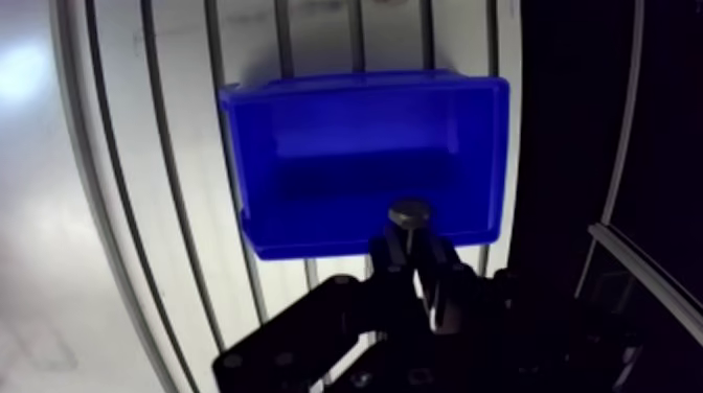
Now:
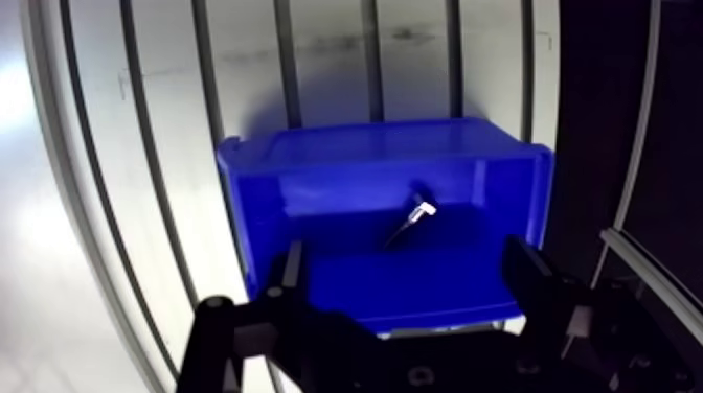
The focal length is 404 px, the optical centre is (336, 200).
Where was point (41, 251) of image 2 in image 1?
[48, 203]
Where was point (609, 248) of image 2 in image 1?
[597, 242]
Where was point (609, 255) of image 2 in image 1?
[597, 250]
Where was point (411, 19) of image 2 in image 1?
out of view
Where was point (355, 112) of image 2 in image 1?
[340, 67]
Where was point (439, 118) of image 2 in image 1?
[414, 70]
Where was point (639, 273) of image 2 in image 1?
[627, 265]
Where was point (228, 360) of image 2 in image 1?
on the gripper
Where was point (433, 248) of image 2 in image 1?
[413, 190]
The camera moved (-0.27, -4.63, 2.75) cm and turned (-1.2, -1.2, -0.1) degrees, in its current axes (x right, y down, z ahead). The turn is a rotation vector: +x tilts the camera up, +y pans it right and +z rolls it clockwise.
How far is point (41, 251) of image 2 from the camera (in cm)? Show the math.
In image 1: (48, 203)
Lens distortion: too large to triangulate
Estimated depth ~ 26.9 cm
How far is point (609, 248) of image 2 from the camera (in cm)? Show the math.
In image 1: (597, 242)
Lens distortion: too large to triangulate
Estimated depth ~ 139.5 cm
